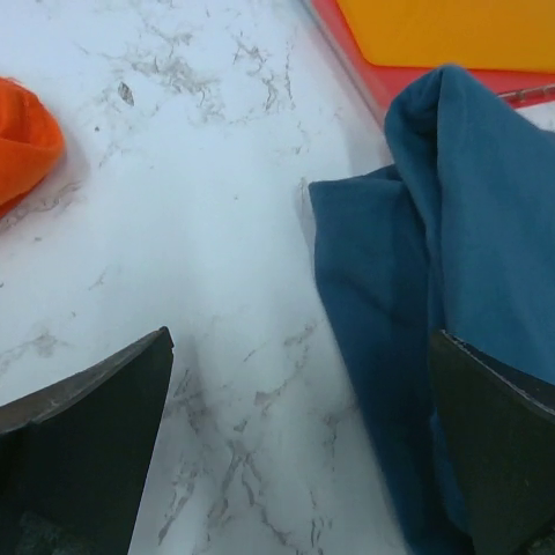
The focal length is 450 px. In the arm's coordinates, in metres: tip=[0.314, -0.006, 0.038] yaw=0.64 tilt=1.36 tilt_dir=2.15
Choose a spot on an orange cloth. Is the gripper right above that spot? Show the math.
Orange cloth: at (0, 141)
Going straight down, the gripper lands at: (282, 364)
Gap right in the image ≈ -0.103 m
Gap up in the image ≈ 0.058 m
Image right, in the arm's axes = (cos(yaw), sin(yaw)) = (cos(0.64), sin(0.64)) = (0.802, 0.597)
Image up, in the arm's axes = (-sin(yaw), cos(yaw)) = (-0.597, 0.802)
Move = gap right × image right + gap up × image up = -0.103 × (0.802, 0.597) + 0.058 × (-0.597, 0.802) = (-0.117, -0.015) m
New position = tip + move = (0.314, -0.006) + (-0.117, -0.015) = (0.197, -0.021) m
Length of the move = √((-0.117)² + (-0.015)²) = 0.118 m
Lined up (within 0.02 m)? 0.118 ≥ 0.02, so no
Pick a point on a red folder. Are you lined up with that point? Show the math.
Red folder: at (380, 83)
Going straight down, the gripper lands at: (282, 364)
Gap right in the image ≈ 0.043 m
Gap up in the image ≈ 0.140 m
Image right, in the arm's axes = (cos(yaw), sin(yaw)) = (cos(0.64), sin(0.64)) = (0.802, 0.597)
Image up, in the arm's axes = (-sin(yaw), cos(yaw)) = (-0.597, 0.802)
Move = gap right × image right + gap up × image up = 0.043 × (0.802, 0.597) + 0.140 × (-0.597, 0.802) = (-0.049, 0.138) m
New position = tip + move = (0.314, -0.006) + (-0.049, 0.138) = (0.265, 0.132) m
Length of the move = √((-0.049)² + 0.138²) = 0.146 m
Lined up (within 0.02 m)? 0.146 ≥ 0.02, so no
